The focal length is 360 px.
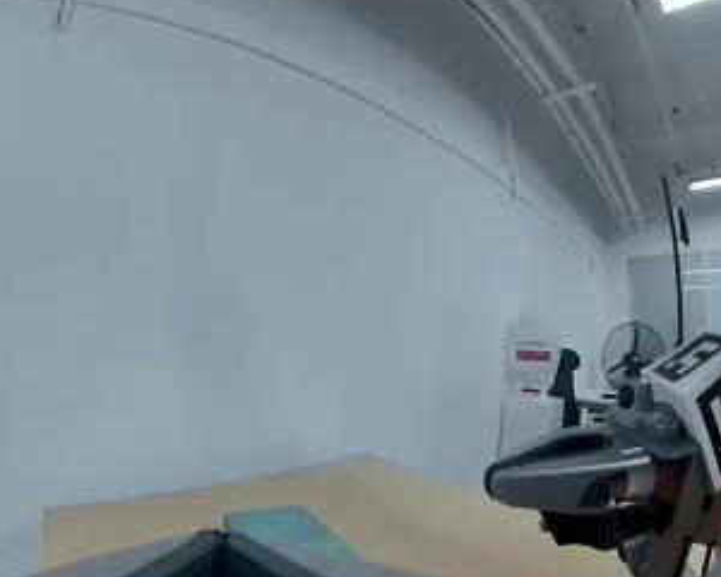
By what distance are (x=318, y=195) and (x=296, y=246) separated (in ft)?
0.690

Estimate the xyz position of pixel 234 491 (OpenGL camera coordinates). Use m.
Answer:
(-0.277, -0.489, -0.749)

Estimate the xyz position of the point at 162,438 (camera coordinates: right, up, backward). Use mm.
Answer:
(-464, -362, -735)

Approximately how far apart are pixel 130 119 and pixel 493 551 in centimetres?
125.9

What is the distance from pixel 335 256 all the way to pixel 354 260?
8.9 cm

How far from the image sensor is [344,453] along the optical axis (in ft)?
3.867

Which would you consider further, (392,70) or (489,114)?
(489,114)

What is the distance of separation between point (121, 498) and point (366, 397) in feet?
2.860

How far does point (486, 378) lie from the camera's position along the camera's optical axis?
1.987m

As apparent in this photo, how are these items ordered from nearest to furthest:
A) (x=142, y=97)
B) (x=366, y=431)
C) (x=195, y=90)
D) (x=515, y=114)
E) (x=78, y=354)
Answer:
(x=78, y=354) → (x=142, y=97) → (x=195, y=90) → (x=366, y=431) → (x=515, y=114)

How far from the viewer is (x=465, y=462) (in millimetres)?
1787

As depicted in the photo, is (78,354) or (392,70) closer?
(78,354)

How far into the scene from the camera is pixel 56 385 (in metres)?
0.575

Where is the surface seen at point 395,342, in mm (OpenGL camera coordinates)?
(135, -200, -1426)

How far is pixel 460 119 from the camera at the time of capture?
2142 millimetres

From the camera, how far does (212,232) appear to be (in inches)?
36.45

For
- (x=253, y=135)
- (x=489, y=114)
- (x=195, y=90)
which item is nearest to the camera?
(x=195, y=90)

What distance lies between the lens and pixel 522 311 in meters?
2.284

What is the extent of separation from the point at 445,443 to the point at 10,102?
1994 millimetres

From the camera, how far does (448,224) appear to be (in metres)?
1.824

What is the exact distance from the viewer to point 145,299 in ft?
2.504

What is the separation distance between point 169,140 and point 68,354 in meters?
0.624
